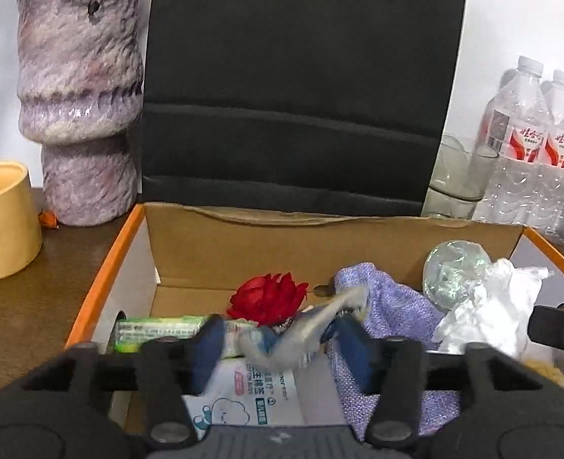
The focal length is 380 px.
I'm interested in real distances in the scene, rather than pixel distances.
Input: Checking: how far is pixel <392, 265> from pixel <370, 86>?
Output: 14.5 cm
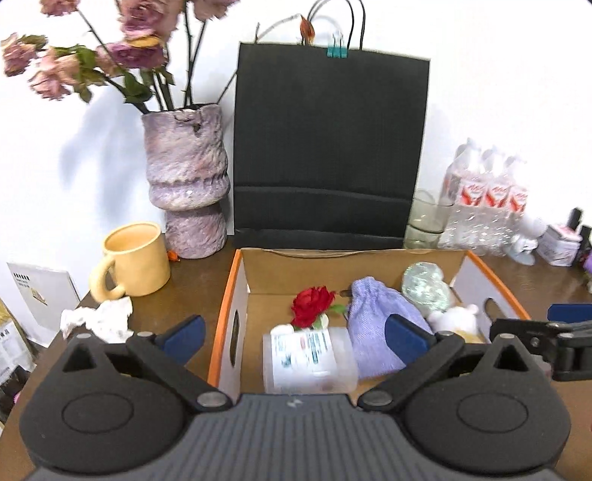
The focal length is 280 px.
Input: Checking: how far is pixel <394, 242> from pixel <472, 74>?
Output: 35.2 cm
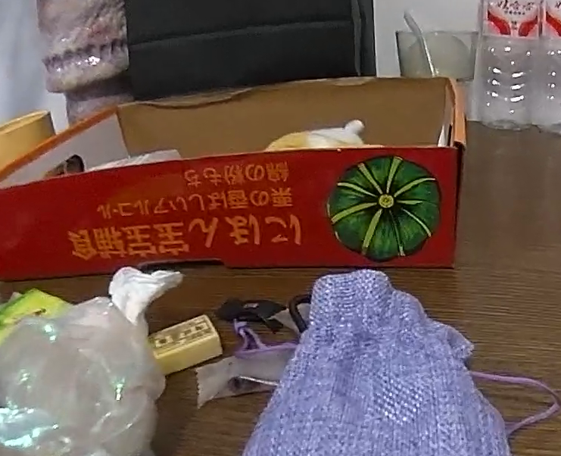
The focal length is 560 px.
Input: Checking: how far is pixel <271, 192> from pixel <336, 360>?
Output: 13.0 cm
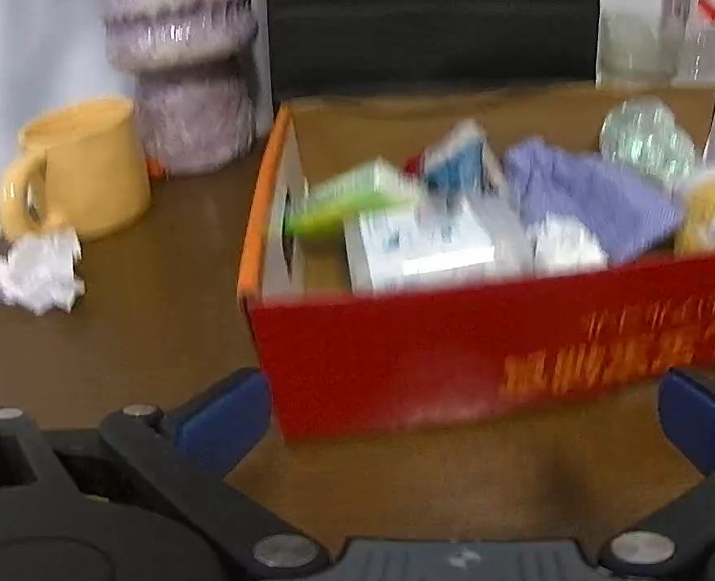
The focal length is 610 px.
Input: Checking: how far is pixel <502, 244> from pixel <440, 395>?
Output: 8.1 cm
